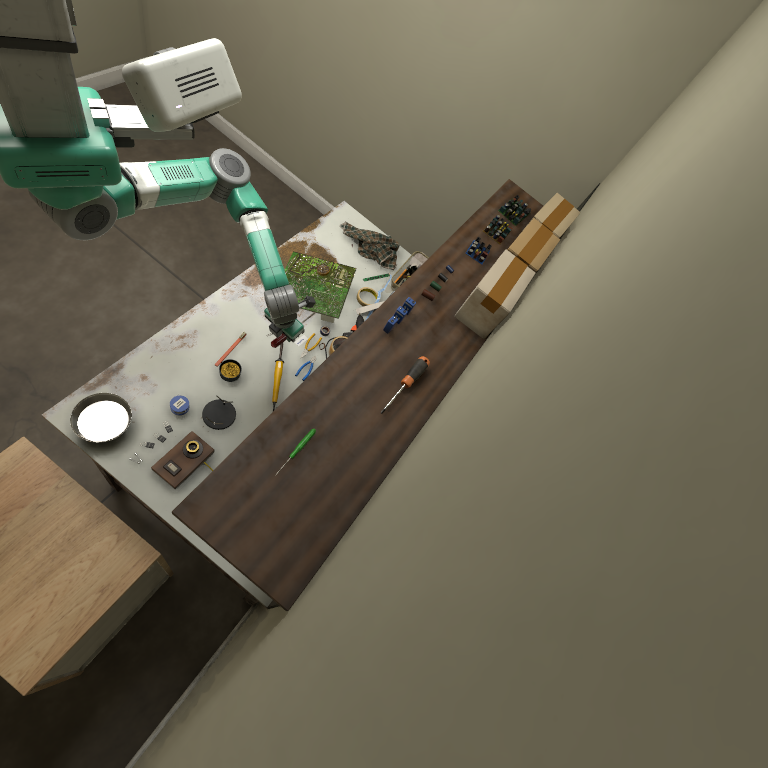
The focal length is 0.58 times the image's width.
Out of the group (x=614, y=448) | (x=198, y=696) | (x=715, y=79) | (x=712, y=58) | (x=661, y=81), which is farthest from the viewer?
(x=661, y=81)

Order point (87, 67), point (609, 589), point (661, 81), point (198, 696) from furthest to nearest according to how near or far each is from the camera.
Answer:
point (87, 67) → point (661, 81) → point (198, 696) → point (609, 589)

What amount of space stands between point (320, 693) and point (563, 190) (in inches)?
88.40

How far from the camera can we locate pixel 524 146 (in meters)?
2.07

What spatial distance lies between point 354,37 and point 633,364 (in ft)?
8.25

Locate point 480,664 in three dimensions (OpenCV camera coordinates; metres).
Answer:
(0.041, 0.120, 0.197)

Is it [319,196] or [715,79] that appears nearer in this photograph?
[715,79]

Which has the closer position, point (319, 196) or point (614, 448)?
point (614, 448)

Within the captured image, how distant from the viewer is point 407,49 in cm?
208.0

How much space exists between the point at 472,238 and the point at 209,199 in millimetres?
1949

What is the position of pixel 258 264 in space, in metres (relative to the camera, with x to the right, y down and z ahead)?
(-0.312, -0.297, 1.145)

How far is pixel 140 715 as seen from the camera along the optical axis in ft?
5.39

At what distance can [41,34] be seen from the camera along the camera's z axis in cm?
63.5

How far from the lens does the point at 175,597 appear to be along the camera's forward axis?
6.016 feet

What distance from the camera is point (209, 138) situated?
300.1cm

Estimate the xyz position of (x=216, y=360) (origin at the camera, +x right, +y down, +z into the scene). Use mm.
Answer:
(-552, -78, 1520)

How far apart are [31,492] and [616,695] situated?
5.352 ft

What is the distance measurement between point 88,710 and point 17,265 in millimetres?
1961

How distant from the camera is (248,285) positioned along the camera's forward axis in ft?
5.54

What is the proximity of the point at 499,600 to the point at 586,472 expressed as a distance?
0.08m

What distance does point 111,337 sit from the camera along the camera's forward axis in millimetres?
2214

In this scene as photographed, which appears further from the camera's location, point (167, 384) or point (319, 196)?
point (319, 196)

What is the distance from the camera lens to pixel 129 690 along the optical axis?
5.461ft
